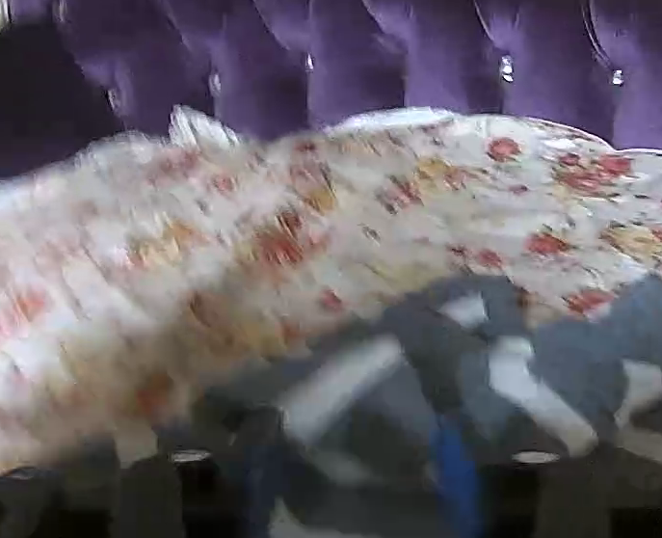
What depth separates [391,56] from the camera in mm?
564

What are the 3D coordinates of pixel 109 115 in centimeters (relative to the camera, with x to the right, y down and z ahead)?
(-22.1, -15.2, 68.1)

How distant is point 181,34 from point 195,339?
394 millimetres

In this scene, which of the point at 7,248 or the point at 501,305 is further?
the point at 7,248

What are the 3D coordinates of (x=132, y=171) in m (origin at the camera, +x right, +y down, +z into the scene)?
(-0.173, -0.084, 0.606)

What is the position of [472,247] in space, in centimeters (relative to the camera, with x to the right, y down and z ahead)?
(7.7, -1.2, 38.6)

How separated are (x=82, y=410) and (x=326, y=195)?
8.34 inches

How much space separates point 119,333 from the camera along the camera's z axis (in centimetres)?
38.9

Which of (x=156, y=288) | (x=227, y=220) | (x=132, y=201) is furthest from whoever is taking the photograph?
(x=132, y=201)

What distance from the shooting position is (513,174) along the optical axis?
1.481ft

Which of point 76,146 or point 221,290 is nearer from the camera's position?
point 221,290

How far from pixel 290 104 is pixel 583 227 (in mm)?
331

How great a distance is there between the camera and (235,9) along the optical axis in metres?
0.61

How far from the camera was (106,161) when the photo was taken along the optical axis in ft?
2.08

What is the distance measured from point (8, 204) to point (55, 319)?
234 mm

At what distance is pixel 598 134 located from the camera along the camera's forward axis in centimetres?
47.0

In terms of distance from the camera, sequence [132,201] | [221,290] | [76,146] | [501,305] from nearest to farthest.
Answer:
1. [501,305]
2. [221,290]
3. [132,201]
4. [76,146]

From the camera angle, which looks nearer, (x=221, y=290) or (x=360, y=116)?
(x=221, y=290)

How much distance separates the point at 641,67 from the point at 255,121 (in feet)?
1.16

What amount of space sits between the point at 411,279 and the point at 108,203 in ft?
0.94

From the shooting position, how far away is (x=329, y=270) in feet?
1.29

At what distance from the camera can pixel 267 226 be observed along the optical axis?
42.4cm

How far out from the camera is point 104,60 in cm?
66.0
